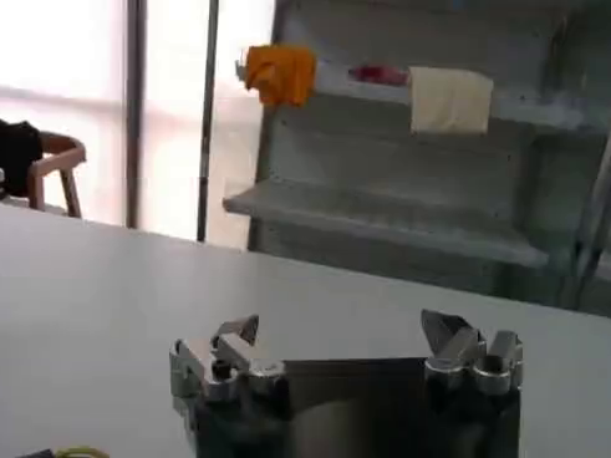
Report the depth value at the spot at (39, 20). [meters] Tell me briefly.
Roughly 1.92 m from the viewpoint.
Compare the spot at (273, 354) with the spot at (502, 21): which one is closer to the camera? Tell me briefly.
The closer one is the spot at (273, 354).
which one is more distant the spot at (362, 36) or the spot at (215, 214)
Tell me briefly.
I'd go with the spot at (215, 214).
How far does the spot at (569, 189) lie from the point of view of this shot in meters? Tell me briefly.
1.28 m, roughly.
